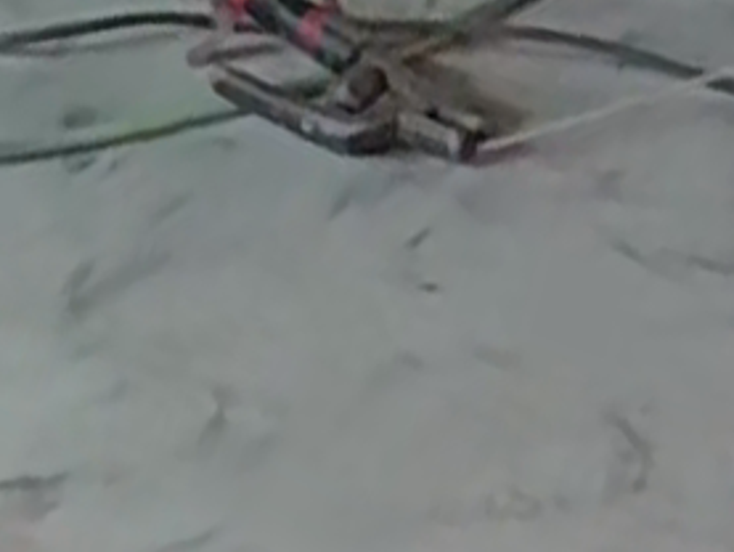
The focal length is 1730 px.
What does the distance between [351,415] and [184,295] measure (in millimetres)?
145

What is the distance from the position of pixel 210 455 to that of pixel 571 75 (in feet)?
1.257

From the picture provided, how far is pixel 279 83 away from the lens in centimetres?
116.3

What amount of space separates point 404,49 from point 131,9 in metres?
0.213

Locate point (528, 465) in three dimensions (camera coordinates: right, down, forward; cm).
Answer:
(8.7, 10.2, 92.9)

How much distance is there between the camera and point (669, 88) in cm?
116.1

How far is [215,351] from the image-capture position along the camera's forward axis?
98.6 cm

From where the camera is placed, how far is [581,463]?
36.45 inches

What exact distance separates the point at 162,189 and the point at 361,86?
152mm

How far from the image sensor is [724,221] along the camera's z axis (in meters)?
1.100

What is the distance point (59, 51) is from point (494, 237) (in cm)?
35.7

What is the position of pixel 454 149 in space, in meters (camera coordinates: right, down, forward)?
(0.056, -0.081, 1.115)

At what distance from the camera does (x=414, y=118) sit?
1.133m

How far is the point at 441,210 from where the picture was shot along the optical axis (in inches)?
43.03

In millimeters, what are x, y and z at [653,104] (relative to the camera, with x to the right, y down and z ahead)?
(188, -112, 1148)

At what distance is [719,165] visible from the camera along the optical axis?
1.120 metres

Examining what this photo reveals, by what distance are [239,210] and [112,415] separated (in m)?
0.173

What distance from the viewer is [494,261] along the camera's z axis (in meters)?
1.062
